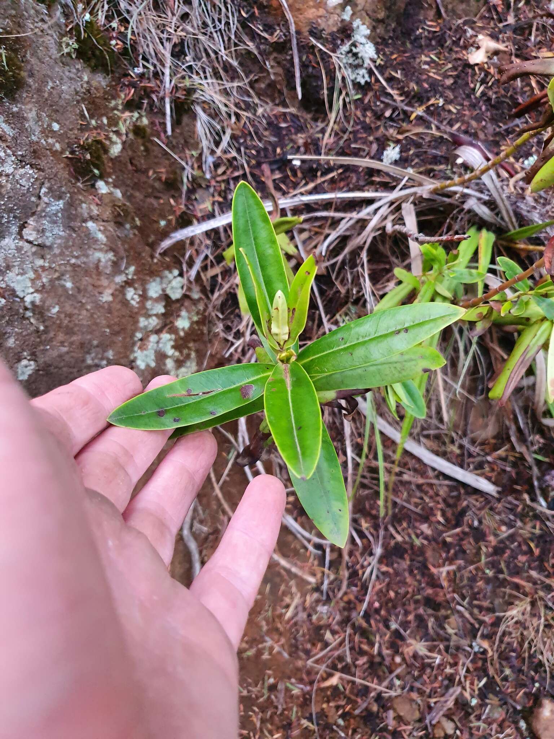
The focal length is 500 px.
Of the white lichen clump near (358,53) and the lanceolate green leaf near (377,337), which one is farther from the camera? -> the white lichen clump
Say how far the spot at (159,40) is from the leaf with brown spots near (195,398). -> 19.6cm
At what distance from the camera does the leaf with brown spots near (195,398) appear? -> 19.4cm
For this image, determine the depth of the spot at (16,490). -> 13.7cm
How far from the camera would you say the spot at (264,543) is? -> 21.8cm
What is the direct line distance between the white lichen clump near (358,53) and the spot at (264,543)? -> 26.8cm
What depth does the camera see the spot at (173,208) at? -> 27.3cm
